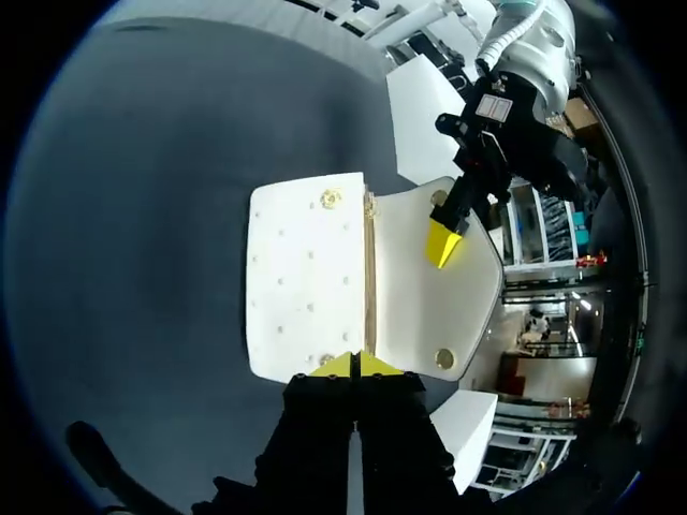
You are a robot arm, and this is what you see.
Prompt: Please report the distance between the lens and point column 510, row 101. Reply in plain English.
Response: About 11.0 cm.

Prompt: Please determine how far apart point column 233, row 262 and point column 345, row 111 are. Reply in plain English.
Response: Around 34.8 cm, point to point.

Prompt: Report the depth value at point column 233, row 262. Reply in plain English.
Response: It's about 22.8 cm away.

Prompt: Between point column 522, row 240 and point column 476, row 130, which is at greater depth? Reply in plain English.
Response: Point column 522, row 240, by depth.

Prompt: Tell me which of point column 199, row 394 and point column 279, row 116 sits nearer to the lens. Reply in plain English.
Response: Point column 199, row 394 is nearer.

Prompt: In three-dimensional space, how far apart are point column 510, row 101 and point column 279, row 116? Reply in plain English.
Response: roughly 30.2 cm

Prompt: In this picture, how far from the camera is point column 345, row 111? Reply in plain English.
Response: I'd say 36.7 cm.

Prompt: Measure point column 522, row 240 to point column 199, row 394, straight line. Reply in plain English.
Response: 270.5 cm or so.

